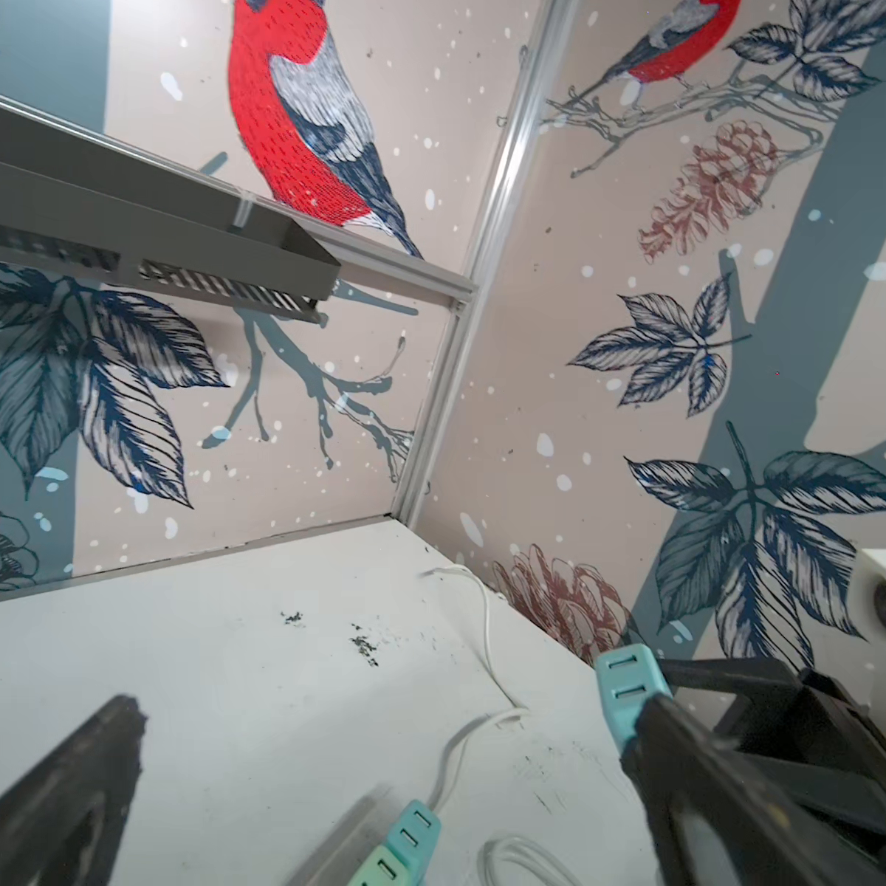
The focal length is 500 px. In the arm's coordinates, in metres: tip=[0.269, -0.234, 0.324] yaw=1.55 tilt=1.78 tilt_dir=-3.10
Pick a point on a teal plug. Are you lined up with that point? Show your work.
Teal plug: at (627, 669)
Going straight down, the gripper lands: below the image
Offset right in the image ≈ 0.126 m
Offset up in the image ≈ 0.111 m
Image right, in the arm's axes = (cos(yaw), sin(yaw)) = (cos(1.55), sin(1.55)) = (0.021, 1.000)
Image up, in the arm's axes = (-sin(yaw), cos(yaw)) = (-1.000, 0.021)
Move = offset right · image right + offset up · image up = 0.126 · (0.021, 1.000) + 0.111 · (-1.000, 0.021) = (-0.108, 0.128) m
New position = tip + move = (0.269, -0.234) + (-0.108, 0.128) = (0.161, -0.106) m
Distance to move = √((-0.108)² + 0.128²) = 0.167 m
Lined up (within 0.02 m)? 0.167 ≥ 0.02, so no
